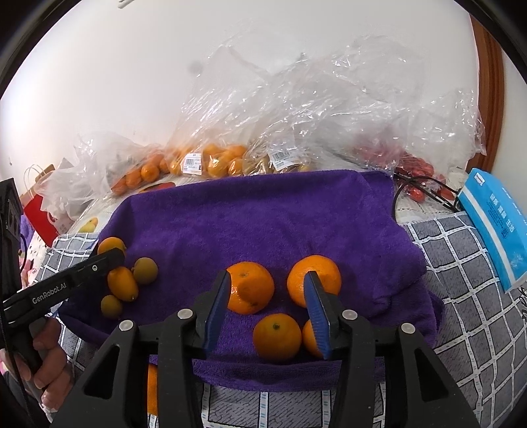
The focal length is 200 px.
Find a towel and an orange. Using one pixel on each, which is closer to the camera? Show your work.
Towel: at (198, 229), depth: about 22.8 cm
Orange: at (251, 281), depth: about 13.8 cm
Depths: 13.8 < 22.8
Closer: orange
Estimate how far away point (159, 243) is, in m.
0.219
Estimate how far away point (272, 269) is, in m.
0.177
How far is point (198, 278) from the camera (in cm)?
17.8
